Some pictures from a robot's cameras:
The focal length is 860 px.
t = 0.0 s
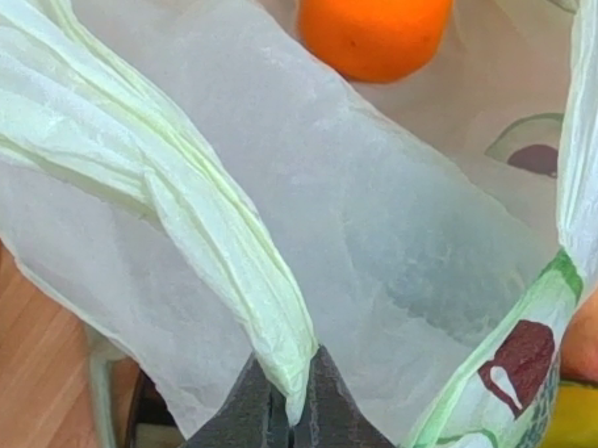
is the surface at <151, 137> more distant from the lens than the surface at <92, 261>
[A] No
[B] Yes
[A]
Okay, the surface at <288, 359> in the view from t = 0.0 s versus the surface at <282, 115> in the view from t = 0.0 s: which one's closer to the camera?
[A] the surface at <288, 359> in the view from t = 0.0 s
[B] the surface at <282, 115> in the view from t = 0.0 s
[A]
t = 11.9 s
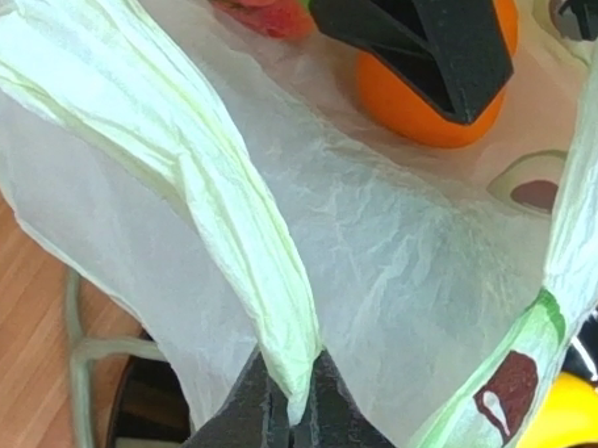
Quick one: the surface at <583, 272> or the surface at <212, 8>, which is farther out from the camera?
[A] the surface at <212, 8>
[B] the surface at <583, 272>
[A]
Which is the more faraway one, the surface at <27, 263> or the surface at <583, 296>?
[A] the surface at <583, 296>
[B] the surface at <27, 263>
[B]
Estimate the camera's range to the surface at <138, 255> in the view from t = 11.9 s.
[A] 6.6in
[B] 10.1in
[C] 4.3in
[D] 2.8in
[A]
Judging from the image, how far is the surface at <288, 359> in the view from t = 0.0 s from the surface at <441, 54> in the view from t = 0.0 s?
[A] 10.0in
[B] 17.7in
[A]
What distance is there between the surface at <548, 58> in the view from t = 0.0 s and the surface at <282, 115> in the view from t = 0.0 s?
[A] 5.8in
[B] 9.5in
[A]
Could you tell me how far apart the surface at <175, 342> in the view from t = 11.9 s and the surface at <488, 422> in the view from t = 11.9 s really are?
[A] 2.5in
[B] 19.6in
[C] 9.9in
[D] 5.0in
[A]
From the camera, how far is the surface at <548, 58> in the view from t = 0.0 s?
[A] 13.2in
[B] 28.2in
[A]
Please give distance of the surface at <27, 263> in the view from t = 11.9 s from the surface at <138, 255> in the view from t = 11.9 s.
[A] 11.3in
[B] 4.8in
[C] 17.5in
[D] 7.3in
[D]
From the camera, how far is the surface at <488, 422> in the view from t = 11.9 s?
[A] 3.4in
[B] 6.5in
[B]
